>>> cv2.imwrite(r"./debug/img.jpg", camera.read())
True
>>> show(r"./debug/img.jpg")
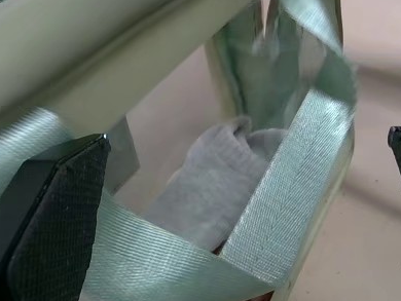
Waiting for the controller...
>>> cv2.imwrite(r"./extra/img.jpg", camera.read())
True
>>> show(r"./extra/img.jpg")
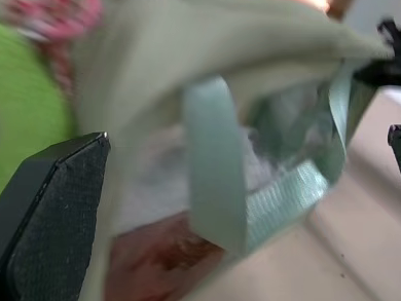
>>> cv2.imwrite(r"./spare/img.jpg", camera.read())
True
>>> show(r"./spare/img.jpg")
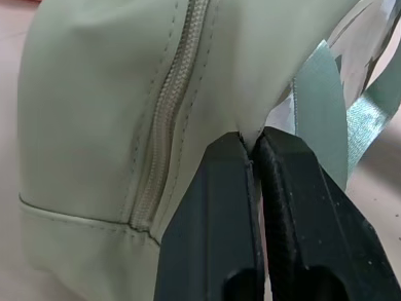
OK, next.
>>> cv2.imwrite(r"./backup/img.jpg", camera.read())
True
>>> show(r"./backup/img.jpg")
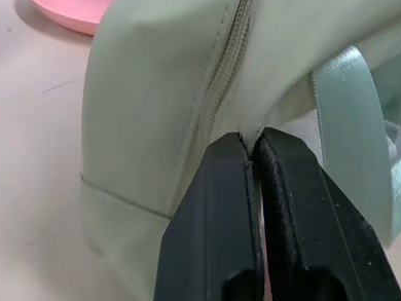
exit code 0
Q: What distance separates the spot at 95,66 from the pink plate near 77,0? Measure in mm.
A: 352 millimeters
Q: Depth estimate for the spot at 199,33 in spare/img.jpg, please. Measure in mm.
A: 115 millimeters
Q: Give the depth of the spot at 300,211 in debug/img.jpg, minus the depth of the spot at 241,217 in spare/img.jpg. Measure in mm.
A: 88 millimeters
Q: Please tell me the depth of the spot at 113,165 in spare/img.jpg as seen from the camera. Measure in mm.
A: 134 millimeters
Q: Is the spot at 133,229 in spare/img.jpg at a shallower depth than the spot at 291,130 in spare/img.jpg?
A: No
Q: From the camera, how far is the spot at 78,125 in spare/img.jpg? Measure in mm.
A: 131 millimeters
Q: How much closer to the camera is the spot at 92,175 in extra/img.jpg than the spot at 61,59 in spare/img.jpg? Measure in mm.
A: 35 millimeters
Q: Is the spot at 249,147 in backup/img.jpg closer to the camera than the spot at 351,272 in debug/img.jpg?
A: Yes
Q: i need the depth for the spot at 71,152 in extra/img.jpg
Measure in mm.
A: 83 millimeters
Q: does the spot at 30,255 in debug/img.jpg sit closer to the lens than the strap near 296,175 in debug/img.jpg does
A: Yes
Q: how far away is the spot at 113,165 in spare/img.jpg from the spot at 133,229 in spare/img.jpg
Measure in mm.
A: 23 millimeters
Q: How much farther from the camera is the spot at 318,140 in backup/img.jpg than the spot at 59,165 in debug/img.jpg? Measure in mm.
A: 37 millimeters
